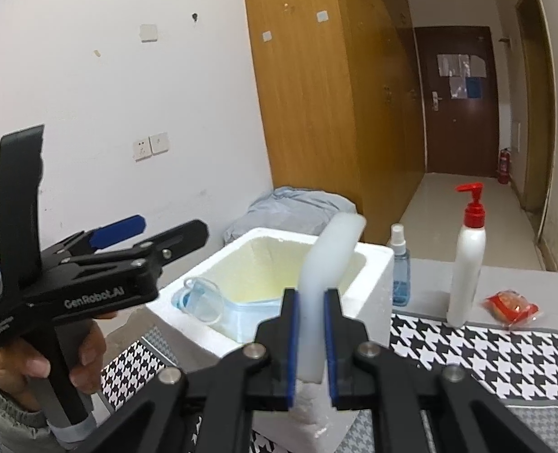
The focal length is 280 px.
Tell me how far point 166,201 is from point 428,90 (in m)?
3.420

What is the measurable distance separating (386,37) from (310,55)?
3.188ft

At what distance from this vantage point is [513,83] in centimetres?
194.6

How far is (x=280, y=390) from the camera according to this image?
0.214ft

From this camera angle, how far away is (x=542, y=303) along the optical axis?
27.7cm

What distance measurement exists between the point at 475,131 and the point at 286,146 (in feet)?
9.264

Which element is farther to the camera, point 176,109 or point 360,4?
point 360,4

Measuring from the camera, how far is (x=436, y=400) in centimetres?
5.4

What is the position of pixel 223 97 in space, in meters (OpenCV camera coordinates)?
(-0.307, -0.679, 1.347)

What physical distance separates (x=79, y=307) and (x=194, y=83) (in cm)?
134.5

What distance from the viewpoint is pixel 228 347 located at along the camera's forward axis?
17.4 cm

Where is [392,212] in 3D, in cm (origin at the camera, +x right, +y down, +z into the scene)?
(88.5, -11.0, 203.7)

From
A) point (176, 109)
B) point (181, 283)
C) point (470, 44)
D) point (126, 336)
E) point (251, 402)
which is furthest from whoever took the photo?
point (470, 44)

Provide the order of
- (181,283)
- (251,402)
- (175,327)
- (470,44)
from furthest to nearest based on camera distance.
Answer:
(470,44), (181,283), (175,327), (251,402)

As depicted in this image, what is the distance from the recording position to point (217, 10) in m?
1.163

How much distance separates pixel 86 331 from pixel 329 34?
4.848ft

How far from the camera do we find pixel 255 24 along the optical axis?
1.328 metres

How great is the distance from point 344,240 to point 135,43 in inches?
50.18

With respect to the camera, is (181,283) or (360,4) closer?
(181,283)

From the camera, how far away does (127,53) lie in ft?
2.882

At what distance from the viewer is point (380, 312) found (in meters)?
0.231

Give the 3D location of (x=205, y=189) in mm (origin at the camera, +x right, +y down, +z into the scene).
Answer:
(-371, -182, 1351)
